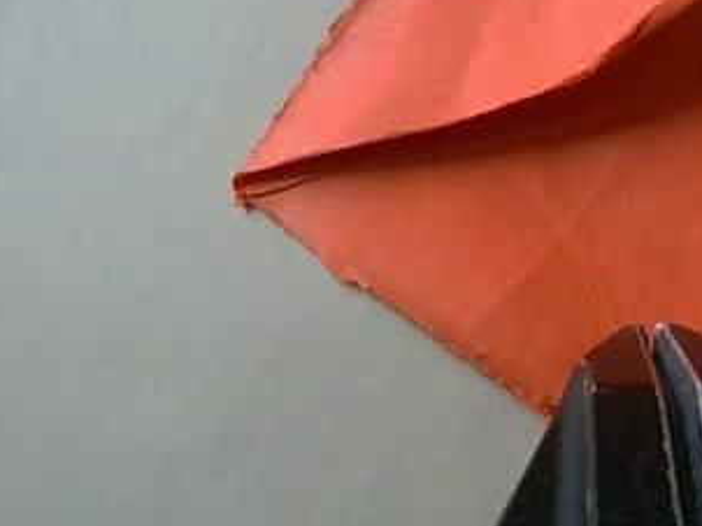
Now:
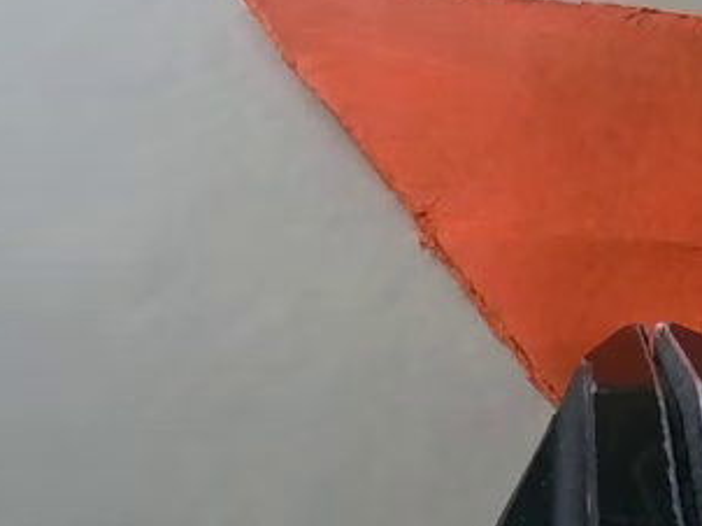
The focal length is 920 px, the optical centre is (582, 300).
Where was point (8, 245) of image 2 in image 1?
[64, 441]
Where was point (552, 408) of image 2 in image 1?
out of view
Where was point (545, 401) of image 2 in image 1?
out of view
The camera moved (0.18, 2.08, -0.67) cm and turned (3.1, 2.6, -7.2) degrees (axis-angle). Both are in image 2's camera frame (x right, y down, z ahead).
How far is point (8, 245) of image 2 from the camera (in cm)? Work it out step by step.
In image 1: (64, 441)
Lens distortion: too large to triangulate
Depth: about 11.0 cm
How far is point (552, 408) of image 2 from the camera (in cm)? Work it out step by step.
In image 1: out of view, so can't triangulate
Depth: about 10.2 cm
